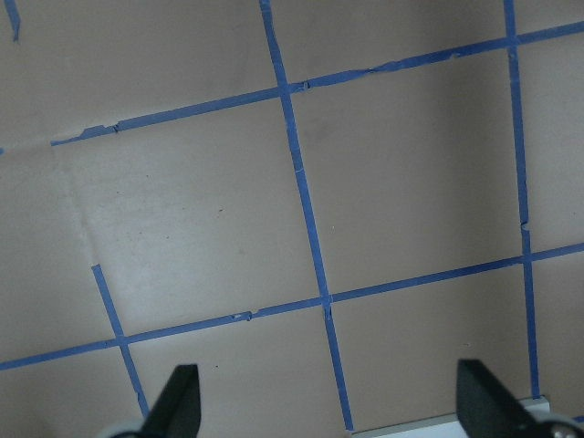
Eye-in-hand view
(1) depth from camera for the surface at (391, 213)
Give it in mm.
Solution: 476 mm from the camera.
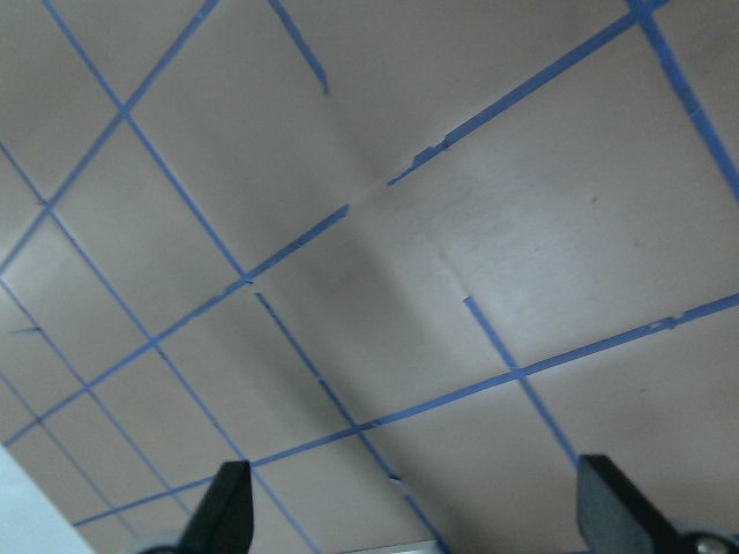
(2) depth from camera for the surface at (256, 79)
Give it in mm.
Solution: 530 mm from the camera.
